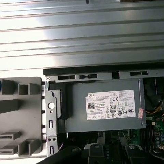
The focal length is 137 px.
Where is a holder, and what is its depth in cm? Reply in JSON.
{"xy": [15, 115], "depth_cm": 36.7}
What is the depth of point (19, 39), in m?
0.385
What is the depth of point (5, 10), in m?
0.389
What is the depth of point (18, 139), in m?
0.365
